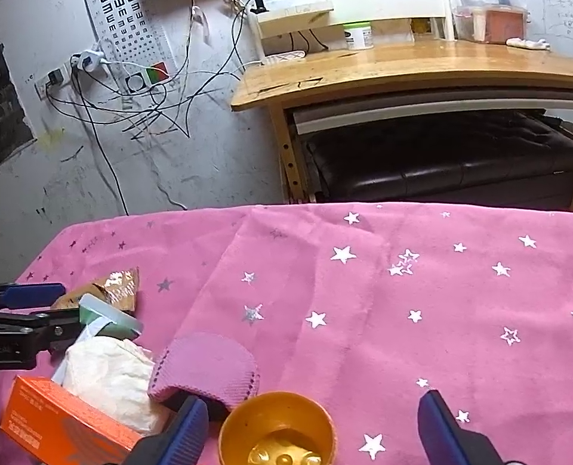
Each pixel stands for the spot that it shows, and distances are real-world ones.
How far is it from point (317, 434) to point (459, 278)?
0.369 ft

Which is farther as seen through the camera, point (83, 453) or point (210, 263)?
point (210, 263)

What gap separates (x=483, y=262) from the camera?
7.22 inches

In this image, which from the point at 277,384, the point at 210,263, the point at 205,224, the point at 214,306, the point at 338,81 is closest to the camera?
the point at 277,384

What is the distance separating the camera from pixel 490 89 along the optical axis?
2.443 feet

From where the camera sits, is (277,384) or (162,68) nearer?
(277,384)

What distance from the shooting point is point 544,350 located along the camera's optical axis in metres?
0.129

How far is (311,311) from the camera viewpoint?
186 mm

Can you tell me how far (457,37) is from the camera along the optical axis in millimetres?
1209

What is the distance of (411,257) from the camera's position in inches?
7.89

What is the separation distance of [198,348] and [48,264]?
27.8 centimetres

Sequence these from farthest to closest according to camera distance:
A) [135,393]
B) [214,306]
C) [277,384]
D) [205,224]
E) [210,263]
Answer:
[205,224] → [210,263] → [214,306] → [277,384] → [135,393]

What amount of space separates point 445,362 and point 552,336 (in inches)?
2.24

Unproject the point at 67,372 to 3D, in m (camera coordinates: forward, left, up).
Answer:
(0.132, 0.099, -0.056)

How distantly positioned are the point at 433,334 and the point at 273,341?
0.078 meters

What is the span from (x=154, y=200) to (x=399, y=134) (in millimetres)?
1061

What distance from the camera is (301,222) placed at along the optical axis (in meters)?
0.256

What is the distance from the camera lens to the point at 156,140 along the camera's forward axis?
4.666 feet

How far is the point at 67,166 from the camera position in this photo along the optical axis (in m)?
1.430

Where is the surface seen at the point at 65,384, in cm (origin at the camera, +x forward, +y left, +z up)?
(12.8, 9.8, -6.0)

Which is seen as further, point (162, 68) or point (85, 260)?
point (162, 68)

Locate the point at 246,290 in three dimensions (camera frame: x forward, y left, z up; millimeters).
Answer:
(212, 23, -33)

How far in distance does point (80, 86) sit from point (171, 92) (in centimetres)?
39.9
